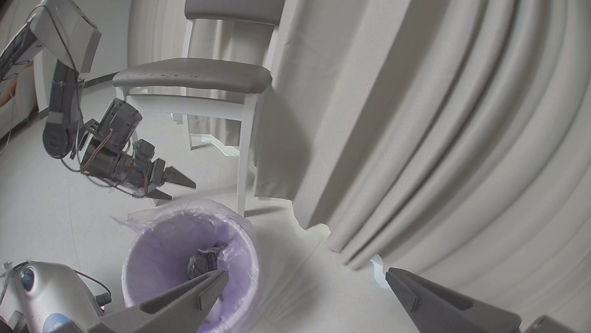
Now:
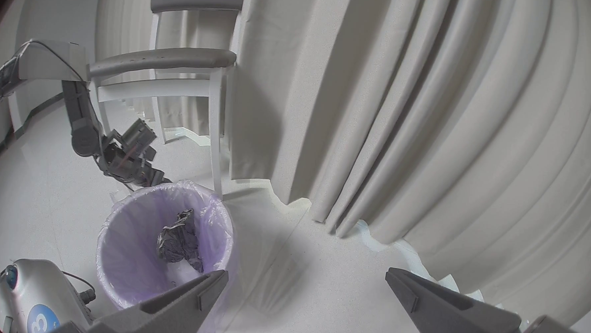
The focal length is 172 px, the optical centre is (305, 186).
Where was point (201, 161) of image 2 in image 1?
[225, 172]
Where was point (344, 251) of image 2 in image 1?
[357, 283]
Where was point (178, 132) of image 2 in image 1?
[204, 139]
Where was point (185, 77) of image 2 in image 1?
[217, 96]
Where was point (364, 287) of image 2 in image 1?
[372, 319]
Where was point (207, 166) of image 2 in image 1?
[231, 180]
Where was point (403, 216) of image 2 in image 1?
[421, 256]
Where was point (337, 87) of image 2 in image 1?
[372, 123]
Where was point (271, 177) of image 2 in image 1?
[293, 199]
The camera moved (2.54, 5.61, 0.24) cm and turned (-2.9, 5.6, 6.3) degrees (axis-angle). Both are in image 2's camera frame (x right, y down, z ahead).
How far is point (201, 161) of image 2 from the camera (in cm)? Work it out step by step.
In image 1: (225, 172)
Lens distortion: too large to triangulate
Depth: about 68.2 cm
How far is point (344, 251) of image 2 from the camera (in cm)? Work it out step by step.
In image 1: (357, 283)
Lens distortion: too large to triangulate
Depth: about 55.0 cm
